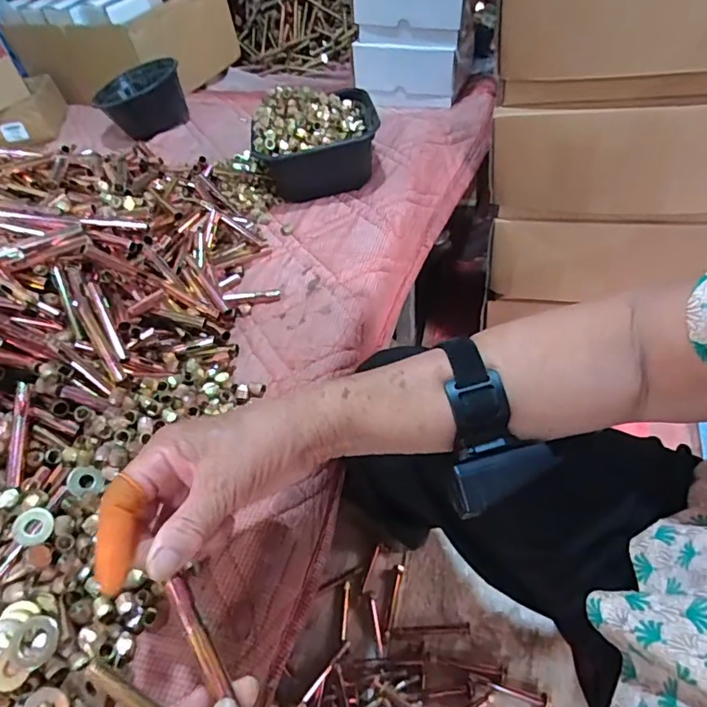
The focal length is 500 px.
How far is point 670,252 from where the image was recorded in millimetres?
779

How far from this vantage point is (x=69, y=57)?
0.951m

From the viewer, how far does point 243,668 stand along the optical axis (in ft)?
1.143

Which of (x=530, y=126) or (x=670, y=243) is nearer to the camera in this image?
(x=530, y=126)

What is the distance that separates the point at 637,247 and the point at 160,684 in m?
0.822

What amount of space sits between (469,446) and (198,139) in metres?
0.742

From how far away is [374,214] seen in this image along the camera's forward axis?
0.632 m

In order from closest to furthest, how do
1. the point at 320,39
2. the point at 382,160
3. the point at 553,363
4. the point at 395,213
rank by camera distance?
1. the point at 553,363
2. the point at 395,213
3. the point at 382,160
4. the point at 320,39

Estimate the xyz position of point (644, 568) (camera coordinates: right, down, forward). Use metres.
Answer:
(0.199, 0.147, 0.343)

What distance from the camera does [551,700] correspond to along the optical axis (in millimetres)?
655

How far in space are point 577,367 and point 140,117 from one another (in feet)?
2.715

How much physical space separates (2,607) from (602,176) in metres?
0.797

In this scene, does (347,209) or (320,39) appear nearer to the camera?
(347,209)

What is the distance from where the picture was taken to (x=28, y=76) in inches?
39.18

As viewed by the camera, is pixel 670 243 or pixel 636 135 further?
pixel 670 243

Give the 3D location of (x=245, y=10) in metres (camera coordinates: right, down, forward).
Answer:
(-0.230, -0.732, 1.069)

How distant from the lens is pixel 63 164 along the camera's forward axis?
55.8 cm

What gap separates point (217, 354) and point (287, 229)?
8.83 inches

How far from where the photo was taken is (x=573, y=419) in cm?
33.4

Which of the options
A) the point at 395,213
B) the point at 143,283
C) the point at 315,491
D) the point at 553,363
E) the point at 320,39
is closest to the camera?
the point at 553,363

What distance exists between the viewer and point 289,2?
1.050 meters

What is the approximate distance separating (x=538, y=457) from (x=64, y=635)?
0.326 metres

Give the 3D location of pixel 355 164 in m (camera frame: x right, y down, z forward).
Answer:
(0.003, -0.244, 0.646)
